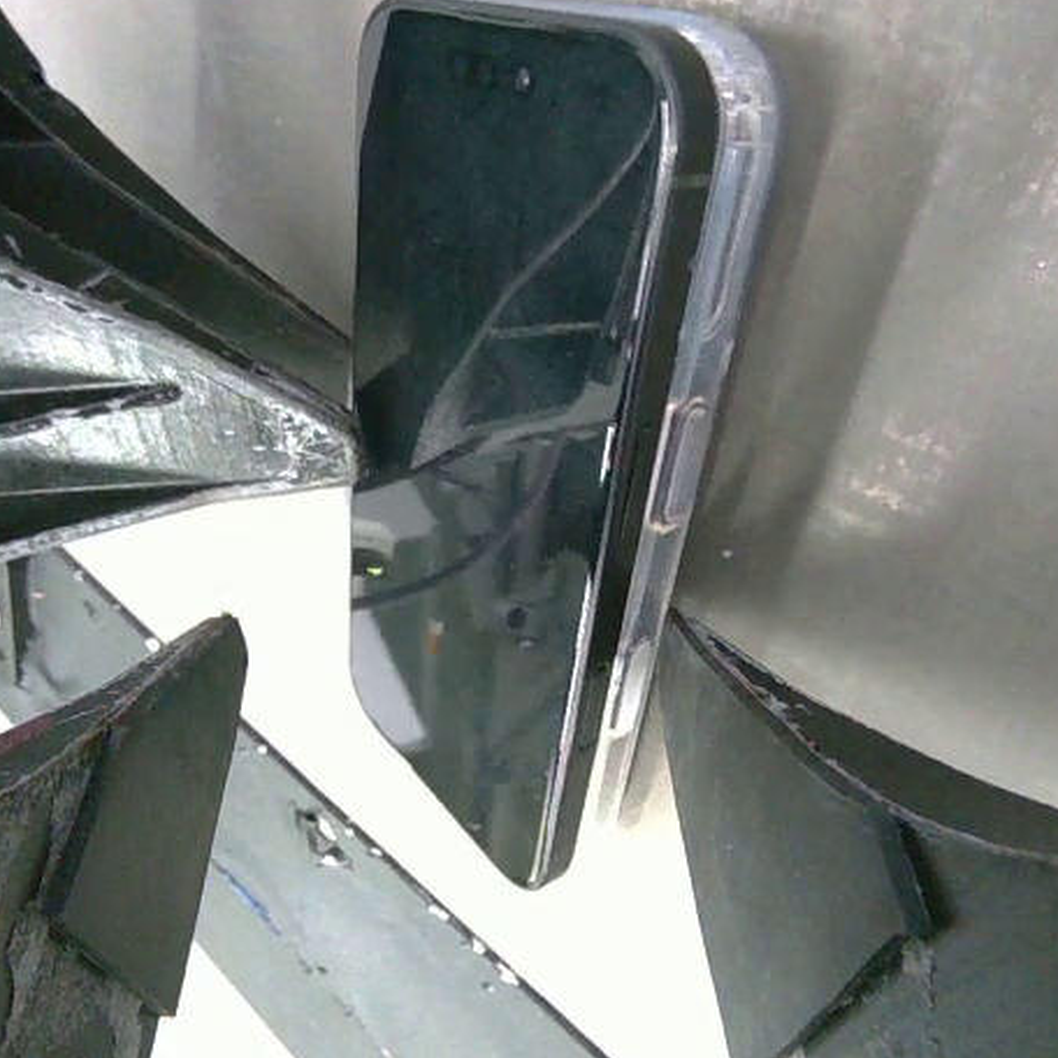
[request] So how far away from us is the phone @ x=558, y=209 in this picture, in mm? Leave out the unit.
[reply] 119
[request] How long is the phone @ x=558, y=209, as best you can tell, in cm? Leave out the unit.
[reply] 14.0
